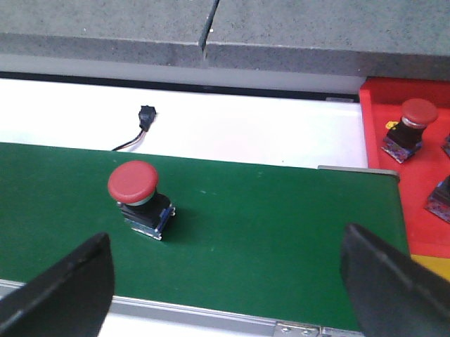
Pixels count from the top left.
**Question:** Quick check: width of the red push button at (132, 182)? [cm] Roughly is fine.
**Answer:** Approximately 4 cm.

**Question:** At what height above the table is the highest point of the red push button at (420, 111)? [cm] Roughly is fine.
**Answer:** Approximately 8 cm.

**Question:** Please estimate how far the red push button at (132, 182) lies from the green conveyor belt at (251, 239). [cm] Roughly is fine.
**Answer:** Approximately 12 cm.

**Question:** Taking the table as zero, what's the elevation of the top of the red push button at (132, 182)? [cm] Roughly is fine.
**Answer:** Approximately 15 cm.

